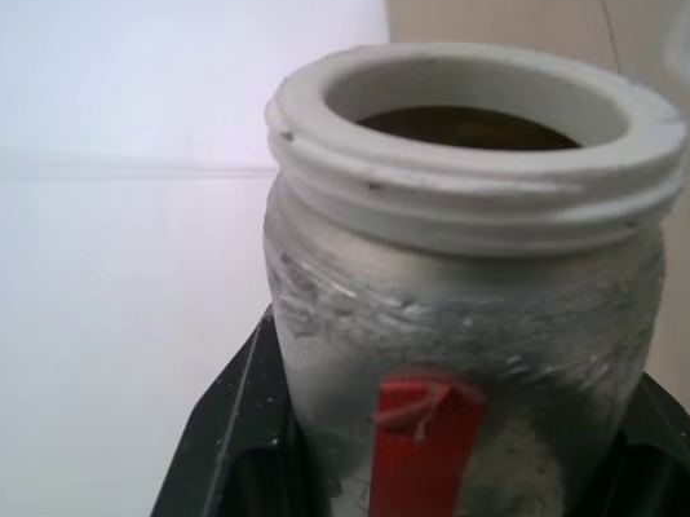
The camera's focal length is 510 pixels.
The range from the camera to the point at column 585, row 500 is 6.4 cm.
The camera is separated from the point at column 458, row 126 by 6.5 cm.
The point at column 531, row 512 appears at a camera distance of 6.0 cm.
Ranking the point at column 368, row 179 and the point at column 620, row 31 by depth, the farther comes out as the point at column 620, row 31.
The point at column 460, row 513 sits 5.8 cm from the camera.
Going straight from the point at column 460, row 513 to the point at column 458, row 126 covers 4.8 cm.
By my estimate, the point at column 477, row 109 is 6.4 cm from the camera.
